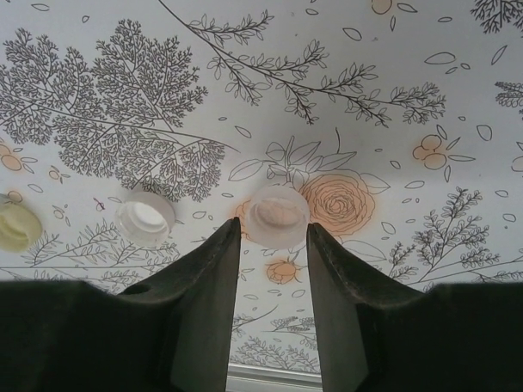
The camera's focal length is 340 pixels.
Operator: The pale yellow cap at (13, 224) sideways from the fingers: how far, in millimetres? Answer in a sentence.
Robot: Measured sideways from the fingers, the position of the pale yellow cap at (13, 224) is 163 millimetres to the left.
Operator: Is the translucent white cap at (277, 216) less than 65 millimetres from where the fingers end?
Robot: yes
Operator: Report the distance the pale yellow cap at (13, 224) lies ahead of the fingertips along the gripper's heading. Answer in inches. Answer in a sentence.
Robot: Only counting the approach direction, the pale yellow cap at (13, 224) is forward of the fingertip plane by 1.3 inches.
